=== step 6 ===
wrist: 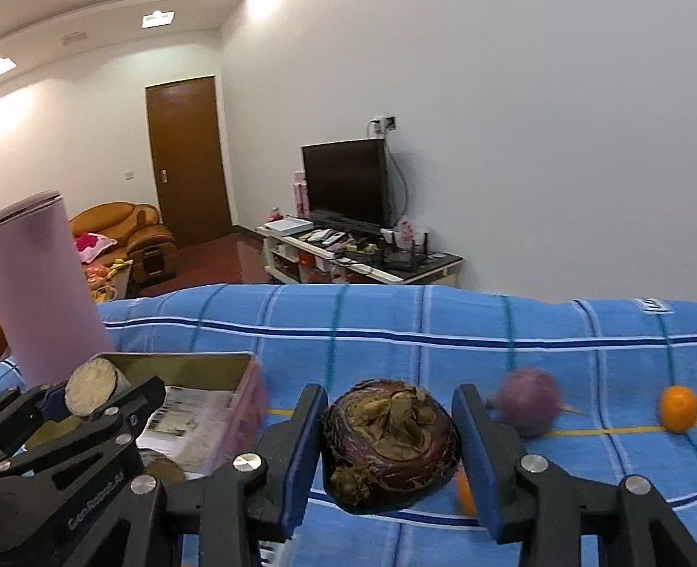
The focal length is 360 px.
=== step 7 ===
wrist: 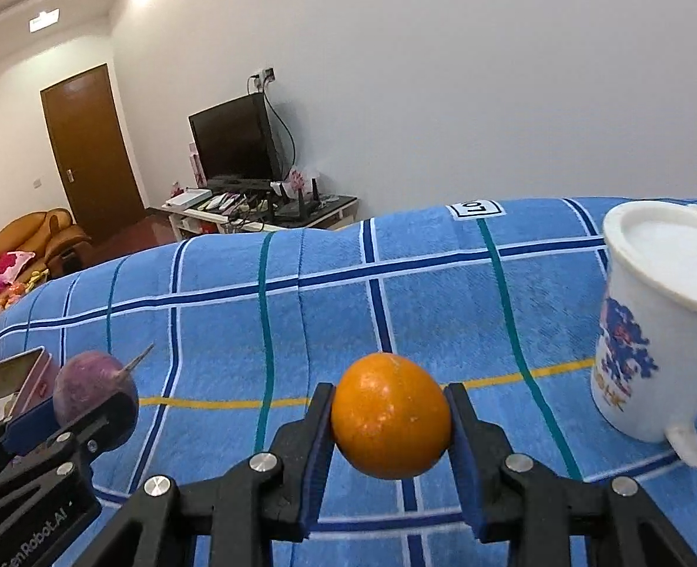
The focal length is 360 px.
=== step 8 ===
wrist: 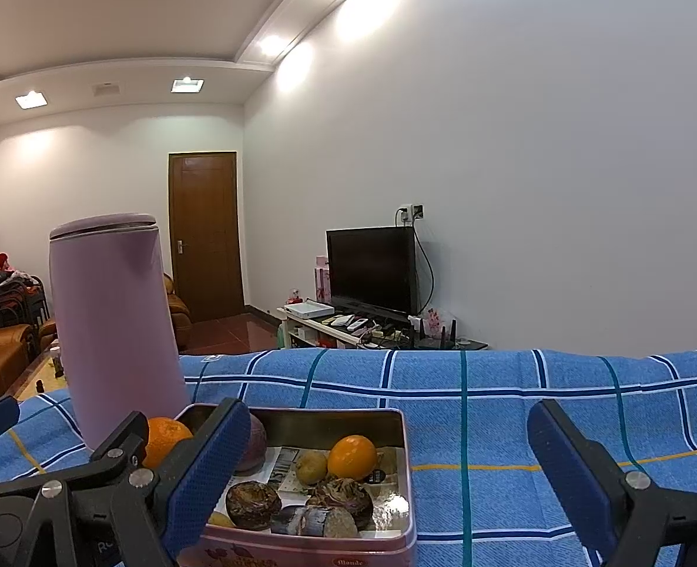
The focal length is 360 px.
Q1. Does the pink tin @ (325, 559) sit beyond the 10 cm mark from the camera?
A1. Yes

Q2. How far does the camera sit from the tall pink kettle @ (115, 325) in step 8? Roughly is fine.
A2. Around 27 cm

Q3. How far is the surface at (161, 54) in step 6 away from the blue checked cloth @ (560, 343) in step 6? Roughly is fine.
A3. Around 481 cm

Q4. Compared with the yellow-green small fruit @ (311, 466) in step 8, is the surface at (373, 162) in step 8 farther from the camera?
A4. Yes

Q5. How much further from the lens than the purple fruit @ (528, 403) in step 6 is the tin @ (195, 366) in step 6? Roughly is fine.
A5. Around 10 cm

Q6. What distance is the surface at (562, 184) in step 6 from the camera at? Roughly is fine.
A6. Around 107 cm

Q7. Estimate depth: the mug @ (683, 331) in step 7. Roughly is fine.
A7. Around 8 cm

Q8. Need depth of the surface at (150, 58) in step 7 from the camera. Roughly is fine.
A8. Around 230 cm

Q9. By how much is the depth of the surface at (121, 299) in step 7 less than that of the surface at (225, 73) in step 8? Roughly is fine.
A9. 309 cm

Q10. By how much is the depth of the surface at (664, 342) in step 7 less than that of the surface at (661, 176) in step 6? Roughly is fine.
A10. 66 cm

